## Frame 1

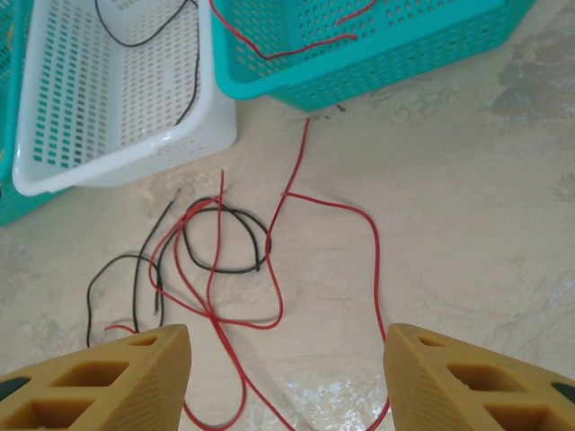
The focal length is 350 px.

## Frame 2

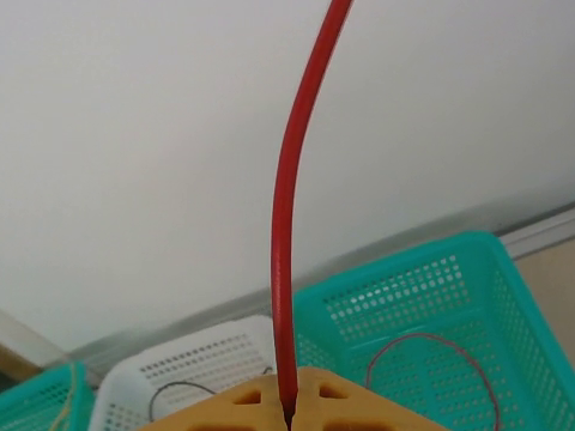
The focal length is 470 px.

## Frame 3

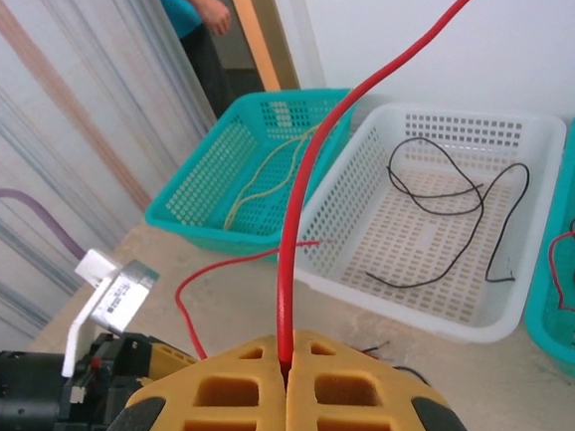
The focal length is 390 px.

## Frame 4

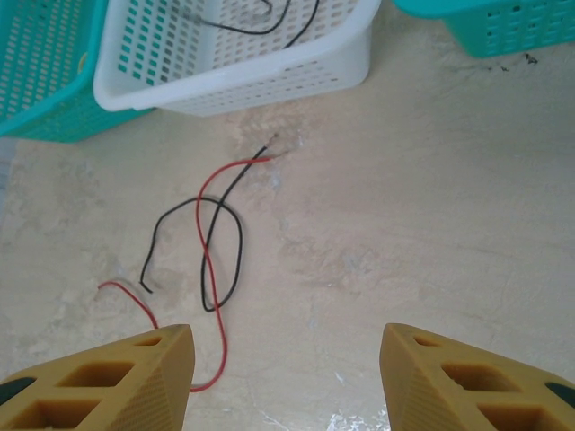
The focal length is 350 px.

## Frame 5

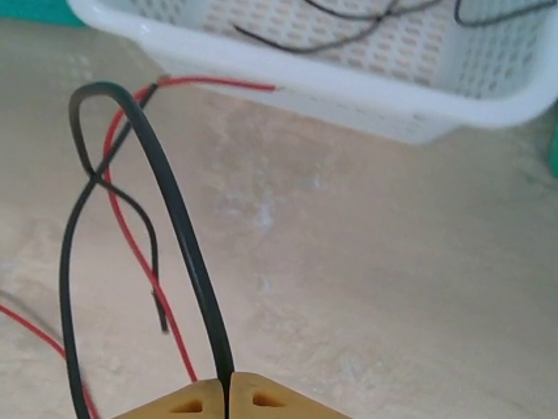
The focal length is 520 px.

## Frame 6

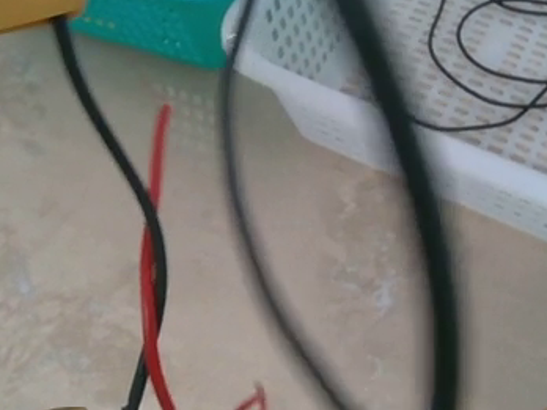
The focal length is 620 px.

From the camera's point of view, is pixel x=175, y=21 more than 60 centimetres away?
nope
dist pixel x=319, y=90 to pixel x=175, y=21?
12.9 centimetres
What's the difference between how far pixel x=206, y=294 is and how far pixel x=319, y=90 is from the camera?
6.4 centimetres
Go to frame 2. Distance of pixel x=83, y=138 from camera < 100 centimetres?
yep
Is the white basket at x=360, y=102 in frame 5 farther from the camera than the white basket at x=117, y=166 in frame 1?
nope
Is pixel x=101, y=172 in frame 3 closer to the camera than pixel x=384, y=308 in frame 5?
nope
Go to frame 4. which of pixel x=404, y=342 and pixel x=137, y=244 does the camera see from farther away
pixel x=137, y=244
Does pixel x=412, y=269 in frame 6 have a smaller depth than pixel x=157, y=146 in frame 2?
yep
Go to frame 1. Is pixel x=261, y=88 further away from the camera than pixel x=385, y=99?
nope
